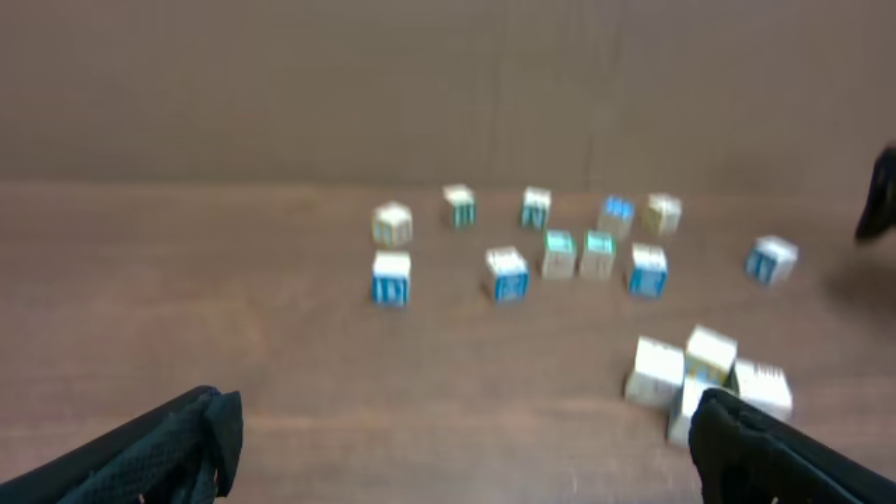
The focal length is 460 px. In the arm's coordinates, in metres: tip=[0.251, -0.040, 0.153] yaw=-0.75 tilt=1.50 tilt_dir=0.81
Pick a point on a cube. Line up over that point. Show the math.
Cube: at (654, 380)
Going straight down, the gripper lands: below the image
Offset right in the image ≈ 0.149 m
Offset up in the image ≈ 0.151 m
Image right, in the arm's axes = (cos(yaw), sin(yaw)) = (cos(-0.75), sin(-0.75)) = (0.732, -0.682)
Image up, in the arm's axes = (-sin(yaw), cos(yaw)) = (0.682, 0.732)
Move = offset right * image right + offset up * image up = 0.149 * (0.732, -0.682) + 0.151 * (0.682, 0.732) = (0.212, 0.009) m
New position = tip + move = (0.251, -0.040) + (0.212, 0.009) = (0.463, -0.031) m
Distance to move = sqrt(0.212^2 + 0.009^2) = 0.212 m
Already lined up (within 0.02 m)? 0.212 >= 0.02, so no
